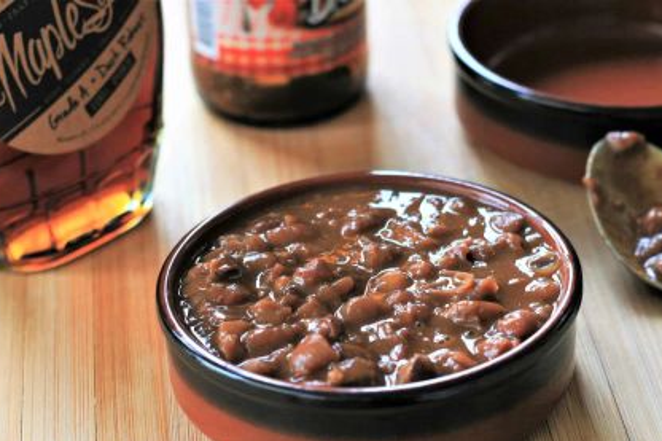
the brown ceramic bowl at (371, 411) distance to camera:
59 centimetres
